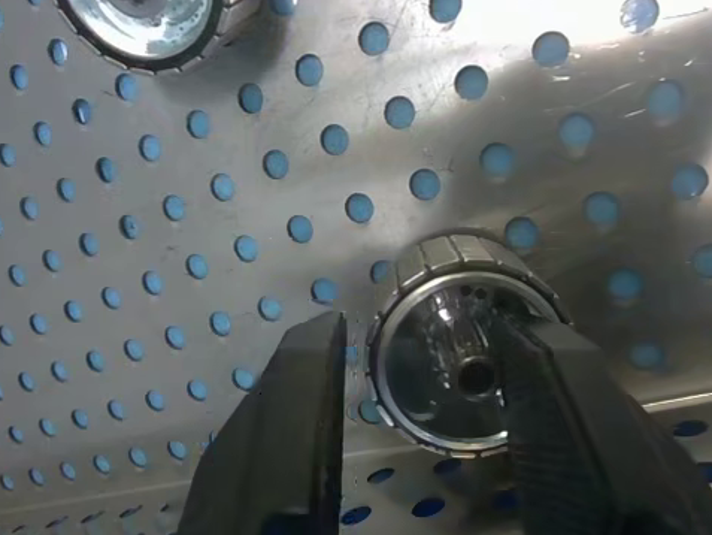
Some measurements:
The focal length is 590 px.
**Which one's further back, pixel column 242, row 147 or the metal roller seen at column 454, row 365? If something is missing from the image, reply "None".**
pixel column 242, row 147

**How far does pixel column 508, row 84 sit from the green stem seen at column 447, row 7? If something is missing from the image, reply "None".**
None

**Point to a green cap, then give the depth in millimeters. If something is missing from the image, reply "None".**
None

